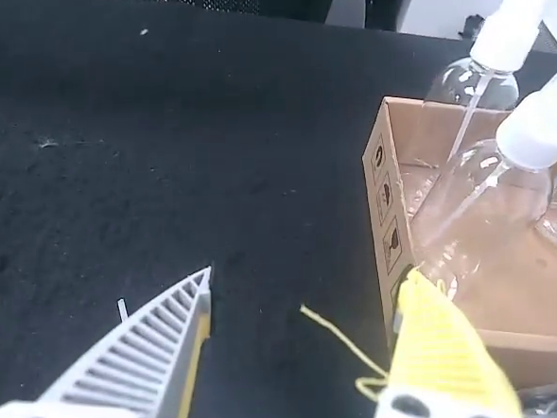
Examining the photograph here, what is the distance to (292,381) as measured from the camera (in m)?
0.203

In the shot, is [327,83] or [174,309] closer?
[174,309]

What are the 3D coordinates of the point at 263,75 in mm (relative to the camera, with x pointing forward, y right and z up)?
(343, -12, 108)

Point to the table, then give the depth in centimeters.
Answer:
[158, 165], 27.3 centimeters

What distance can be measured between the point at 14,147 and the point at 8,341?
132 millimetres

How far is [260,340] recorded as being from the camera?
0.213m

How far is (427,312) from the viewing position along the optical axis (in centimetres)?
11.1

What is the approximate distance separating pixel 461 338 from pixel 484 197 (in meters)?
0.099

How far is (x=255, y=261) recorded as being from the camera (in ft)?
0.785

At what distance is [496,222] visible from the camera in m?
0.187

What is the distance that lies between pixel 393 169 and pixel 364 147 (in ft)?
0.248

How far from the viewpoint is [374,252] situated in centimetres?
25.2

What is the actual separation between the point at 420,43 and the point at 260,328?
311mm

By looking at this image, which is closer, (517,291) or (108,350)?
(108,350)

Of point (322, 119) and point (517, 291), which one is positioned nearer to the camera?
point (517, 291)

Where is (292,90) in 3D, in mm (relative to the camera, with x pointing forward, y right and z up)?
(336, 11, 93)

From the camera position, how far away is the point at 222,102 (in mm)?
318

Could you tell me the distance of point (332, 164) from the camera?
11.46 inches
